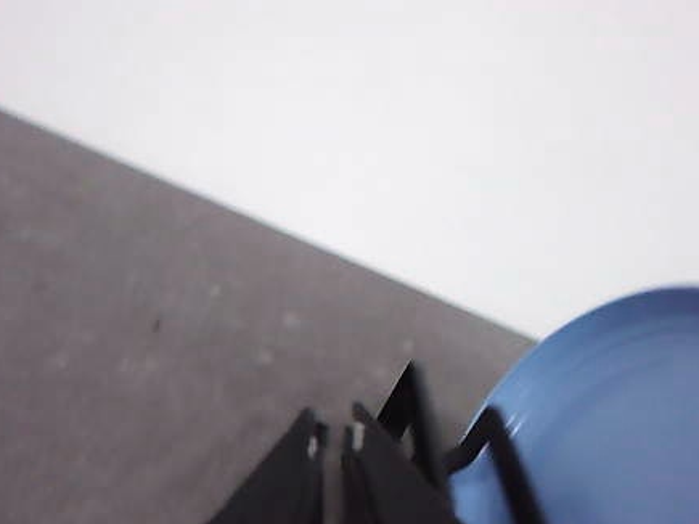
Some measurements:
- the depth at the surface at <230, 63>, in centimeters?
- 69.6 cm
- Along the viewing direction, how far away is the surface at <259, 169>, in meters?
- 0.740 m
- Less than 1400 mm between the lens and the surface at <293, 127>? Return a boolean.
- True
